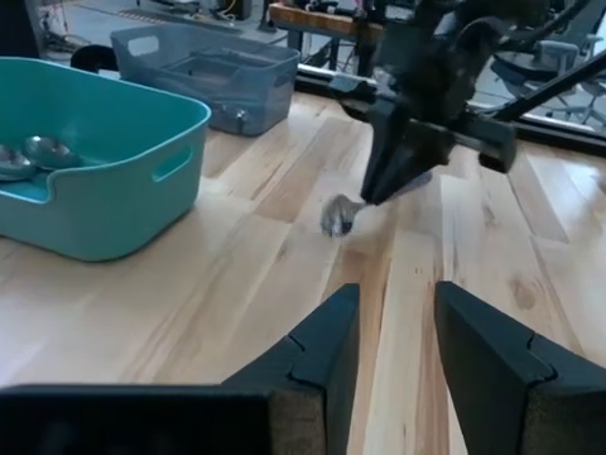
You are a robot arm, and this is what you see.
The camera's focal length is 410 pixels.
- fingertip-to-shiny bowl at pixel (47,151) displacement: 28.6 centimetres to the left, then 0.1 centimetres up, then 25.5 centimetres forward
- the teal bin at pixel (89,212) L/R of the jaws: left
- the teal bin distance to camera: 24.6 centimetres
